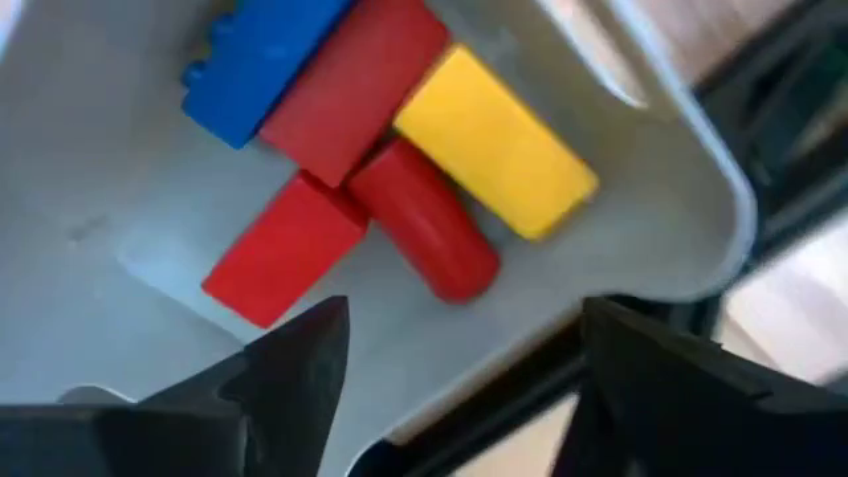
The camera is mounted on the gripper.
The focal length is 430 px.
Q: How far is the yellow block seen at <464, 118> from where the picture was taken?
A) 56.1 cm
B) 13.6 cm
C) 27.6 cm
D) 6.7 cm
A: B
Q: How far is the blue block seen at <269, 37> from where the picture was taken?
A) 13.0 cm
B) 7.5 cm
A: A
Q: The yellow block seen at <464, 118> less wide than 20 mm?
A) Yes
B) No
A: B
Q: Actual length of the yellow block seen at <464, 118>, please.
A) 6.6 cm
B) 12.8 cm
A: A
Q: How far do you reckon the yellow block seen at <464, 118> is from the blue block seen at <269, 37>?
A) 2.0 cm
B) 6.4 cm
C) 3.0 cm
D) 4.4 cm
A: B
